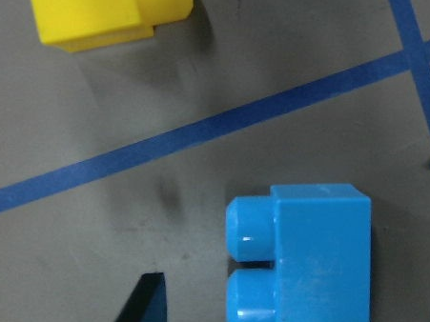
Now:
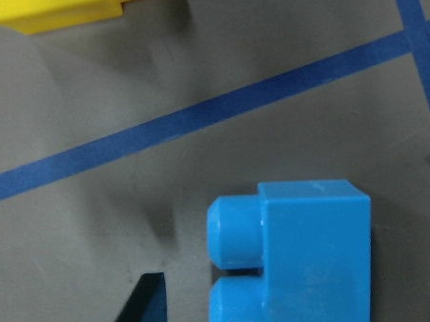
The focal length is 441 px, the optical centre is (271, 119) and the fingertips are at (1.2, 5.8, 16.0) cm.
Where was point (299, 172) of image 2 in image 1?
[308, 177]
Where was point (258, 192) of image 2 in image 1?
[271, 194]
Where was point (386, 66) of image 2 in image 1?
[387, 81]
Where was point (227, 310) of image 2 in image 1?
[242, 298]
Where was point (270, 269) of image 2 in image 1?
[281, 262]
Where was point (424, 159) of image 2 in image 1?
[421, 166]
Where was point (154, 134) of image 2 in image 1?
[179, 141]
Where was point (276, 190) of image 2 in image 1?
[286, 191]
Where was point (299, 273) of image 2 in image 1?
[307, 265]
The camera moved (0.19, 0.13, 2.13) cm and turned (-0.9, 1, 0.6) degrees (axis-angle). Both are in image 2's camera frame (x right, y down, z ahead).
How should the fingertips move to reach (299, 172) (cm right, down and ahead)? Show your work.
In image 1: (308, 177)
Lens distortion: small
Without the rotation = (308, 177) rotated by (0.9, -1, -0.6) degrees = (301, 170)
Parallax in x = 301 - 299 = 2 px, too small to triangulate
Depth by eye ≈ 18.2 cm
Right of the camera = (x - centre x) * depth / focal length = (299 - 271) * 18.2 / 441 = 1.2 cm
Down from the camera = (y - centre y) * depth / focal length = (172 - 119) * 18.2 / 441 = 2.2 cm
Offset = (right, down, depth) - fingertips = (1.2, 2.2, 18.2) - (1.2, 5.8, 16.0) = (0.0, -3.6, 2.2) cm
Would the fingertips close on that exact spot? no
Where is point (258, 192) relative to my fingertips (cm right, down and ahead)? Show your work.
In image 1: (271, 194)
Lens distortion: small
Without the rotation = (271, 194) rotated by (0.9, -1, -0.6) degrees = (264, 187)
Parallax in x = 264 - 258 = 6 px, too small to triangulate
Depth by eye ≈ 17.3 cm
Right of the camera = (x - centre x) * depth / focal length = (258 - 271) * 17.3 / 441 = -0.5 cm
Down from the camera = (y - centre y) * depth / focal length = (192 - 119) * 17.3 / 441 = 2.9 cm
Offset = (right, down, depth) - fingertips = (-0.5, 2.9, 17.3) - (1.2, 5.8, 16.0) = (-1.7, -2.9, 1.3) cm
Would the fingertips close on that exact spot? no
